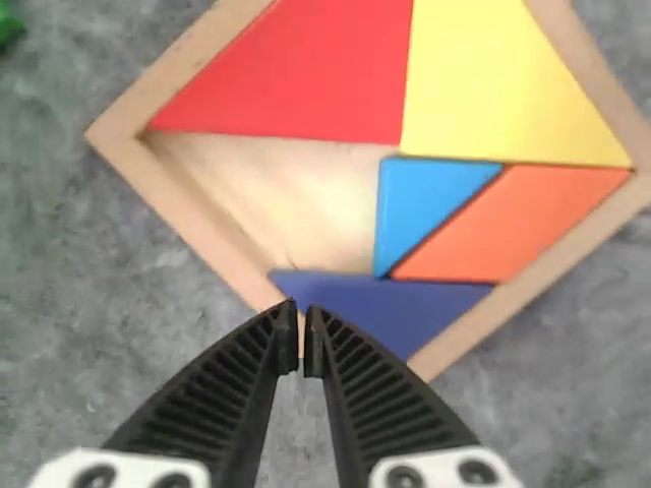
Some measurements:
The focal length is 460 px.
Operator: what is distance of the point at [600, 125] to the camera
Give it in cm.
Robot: 13.2 cm.
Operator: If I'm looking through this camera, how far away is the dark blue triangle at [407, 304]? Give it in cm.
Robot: 14.1 cm.
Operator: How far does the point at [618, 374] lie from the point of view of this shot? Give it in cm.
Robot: 16.0 cm.
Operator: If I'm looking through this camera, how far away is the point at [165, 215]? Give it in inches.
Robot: 5.3 in.
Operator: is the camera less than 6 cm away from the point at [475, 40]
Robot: No.
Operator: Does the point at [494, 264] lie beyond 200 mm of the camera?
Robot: No.
